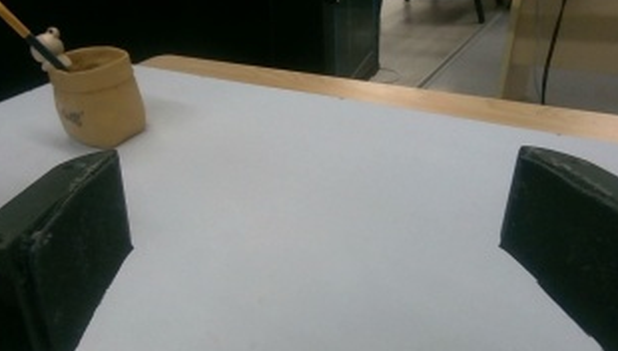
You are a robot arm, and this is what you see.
- What's the as-the-crow-flies distance from the spot at (274, 110) to the pot at pixel (96, 96)? (in metres)
- 0.169 m
- Could you estimate how far the pot at pixel (96, 96) is from the camera? (in metres)
- 0.374 m
- Please compute the straight-line distance between the spot at (561, 294) and the spot at (236, 334). (in metres)
- 0.178 m
- Assess if the spot at (367, 332) is at a larger distance from the camera than the spot at (302, 46).
- no
- Who is nearer to the camera, the spot at (535, 110) or the spot at (561, 294)?
- the spot at (561, 294)
- Kindly provide the distance between the spot at (331, 188) and the spot at (535, 110). (in metres)
- 0.254 m
- What's the distance to the spot at (274, 110) from the camera position? (in metres)
- 0.447 m
- dist the spot at (302, 46) to the spot at (367, 332)? (in metres)
- 1.433 m
